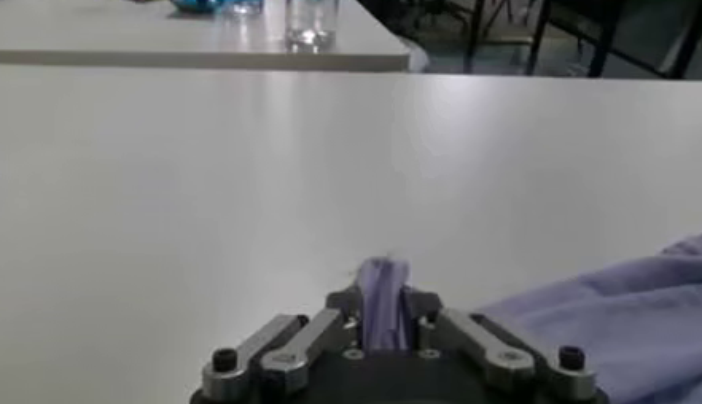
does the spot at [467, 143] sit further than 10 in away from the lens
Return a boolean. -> true
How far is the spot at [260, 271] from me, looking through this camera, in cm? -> 30 cm
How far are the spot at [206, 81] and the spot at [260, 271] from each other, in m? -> 0.29 m
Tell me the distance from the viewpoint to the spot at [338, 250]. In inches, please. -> 13 in
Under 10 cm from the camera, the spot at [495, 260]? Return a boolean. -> false
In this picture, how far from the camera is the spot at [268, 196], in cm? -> 37 cm
